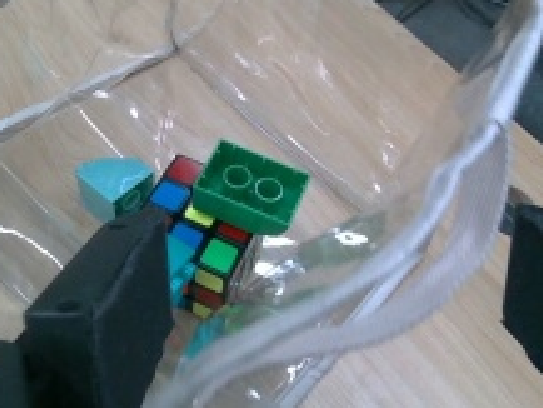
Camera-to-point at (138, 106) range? 38 cm.
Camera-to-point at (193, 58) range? 41 cm.
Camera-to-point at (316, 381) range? 29 cm.
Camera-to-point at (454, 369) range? 31 cm.
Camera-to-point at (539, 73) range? 159 cm.
